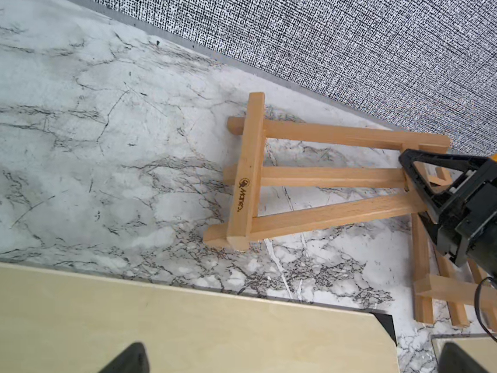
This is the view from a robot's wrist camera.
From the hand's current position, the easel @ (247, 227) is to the left.
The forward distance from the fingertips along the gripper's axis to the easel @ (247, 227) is 0.16 m.
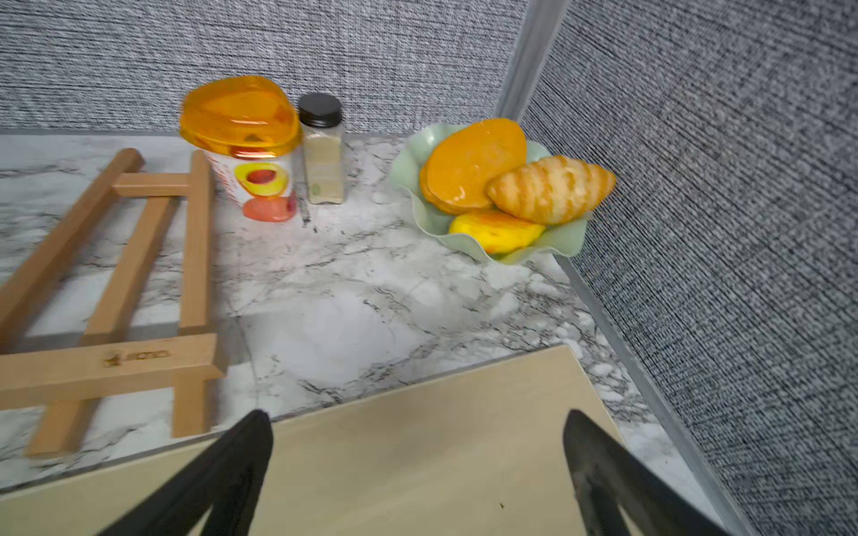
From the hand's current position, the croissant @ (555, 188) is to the right.
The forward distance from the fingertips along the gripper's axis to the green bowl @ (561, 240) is 0.24 m.
